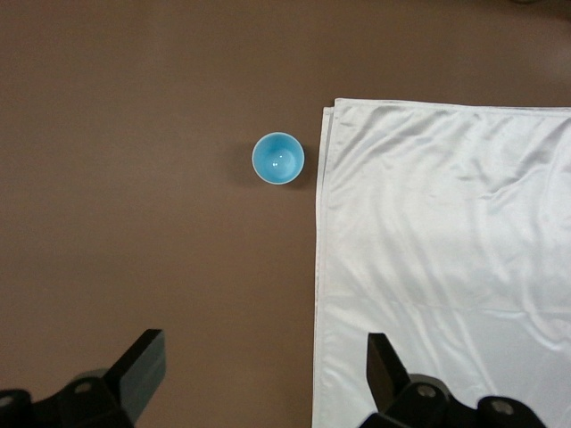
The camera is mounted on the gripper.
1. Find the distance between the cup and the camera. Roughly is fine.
23 in
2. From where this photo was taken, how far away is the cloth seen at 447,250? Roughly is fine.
23 in
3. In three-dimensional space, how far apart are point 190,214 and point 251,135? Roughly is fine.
7 in
